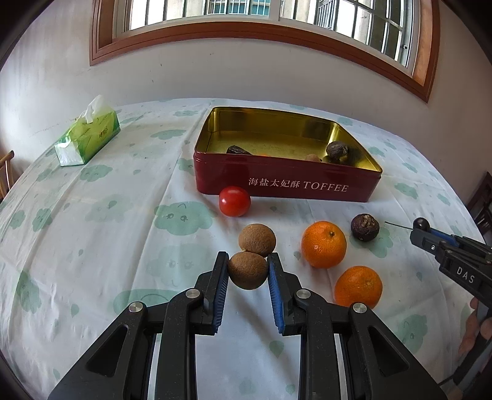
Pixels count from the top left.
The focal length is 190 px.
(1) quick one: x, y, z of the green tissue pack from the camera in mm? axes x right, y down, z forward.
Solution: (-292, -160, 253)
